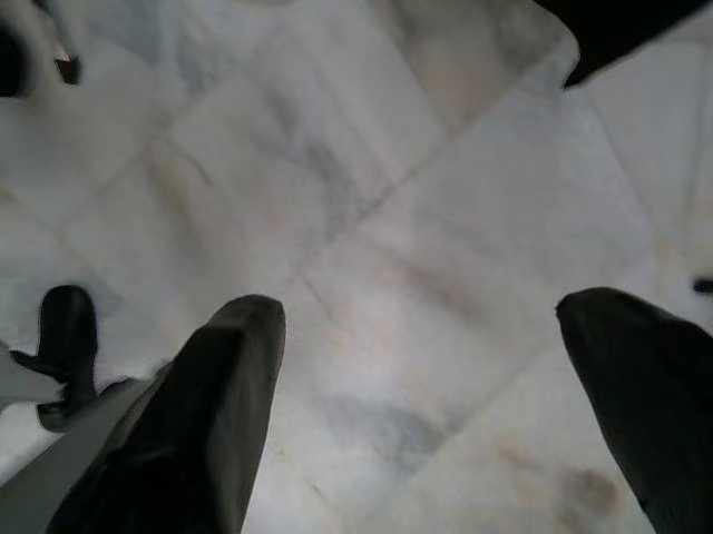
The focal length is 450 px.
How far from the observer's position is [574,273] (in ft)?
2.177

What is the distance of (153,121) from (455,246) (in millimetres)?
452

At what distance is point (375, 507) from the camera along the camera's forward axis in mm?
642

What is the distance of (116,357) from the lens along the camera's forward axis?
2.004 feet

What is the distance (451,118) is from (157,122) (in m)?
0.410

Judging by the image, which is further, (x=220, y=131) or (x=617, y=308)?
(x=220, y=131)

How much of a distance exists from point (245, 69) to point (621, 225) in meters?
0.592

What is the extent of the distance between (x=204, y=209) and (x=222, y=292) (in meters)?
0.116

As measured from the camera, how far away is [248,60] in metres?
0.623

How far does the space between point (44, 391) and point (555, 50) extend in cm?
81.6

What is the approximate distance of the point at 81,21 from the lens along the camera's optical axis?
0.599 meters

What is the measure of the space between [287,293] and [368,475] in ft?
0.938

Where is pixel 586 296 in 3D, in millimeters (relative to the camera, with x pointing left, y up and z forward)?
(-49, -8, 95)

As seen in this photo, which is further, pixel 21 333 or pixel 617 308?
pixel 21 333

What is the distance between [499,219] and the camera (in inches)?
25.73

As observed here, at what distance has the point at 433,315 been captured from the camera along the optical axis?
2.121ft

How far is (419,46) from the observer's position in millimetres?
644

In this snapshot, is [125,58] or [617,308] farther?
[125,58]

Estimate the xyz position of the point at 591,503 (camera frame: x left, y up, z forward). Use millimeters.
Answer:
(-351, -362, 666)

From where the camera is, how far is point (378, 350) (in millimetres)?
641

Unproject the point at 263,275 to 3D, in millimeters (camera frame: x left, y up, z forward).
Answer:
(127, -20, 627)
